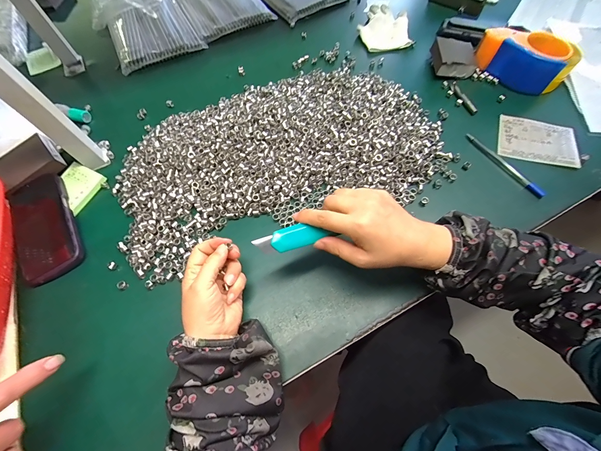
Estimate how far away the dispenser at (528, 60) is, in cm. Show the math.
Edge pixels: (475, 58), (582, 58)
Real size across the view ~ 18.1 cm
Size in the image = 582 - 475 = 107 px
Focal length ~ 260 px
Distance from the camera = focal length * real size / size in the image = 260 * 18.1 / 107 = 44.0 cm
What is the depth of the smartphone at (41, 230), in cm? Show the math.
Edge pixels: (28, 182), (58, 278)
Real size across the view ~ 14.7 cm
Size in the image = sqrt((58 - 28)**2 + (278 - 182)**2) = 101 px
Distance from the camera = focal length * real size / size in the image = 260 * 14.7 / 101 = 37.8 cm
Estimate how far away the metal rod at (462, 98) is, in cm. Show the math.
Edge pixels: (451, 84), (475, 114)
Real size across the view ~ 6.7 cm
Size in the image = sqrt((475 - 451)**2 + (114 - 84)**2) = 38 px
Distance from the camera = focal length * real size / size in the image = 260 * 6.7 / 38 = 45.8 cm
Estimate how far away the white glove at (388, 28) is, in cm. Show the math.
Edge pixels: (357, 28), (408, 28)
Real size across the view ~ 11.0 cm
Size in the image = 408 - 357 = 51 px
Distance from the camera = focal length * real size / size in the image = 260 * 11.0 / 51 = 56.1 cm
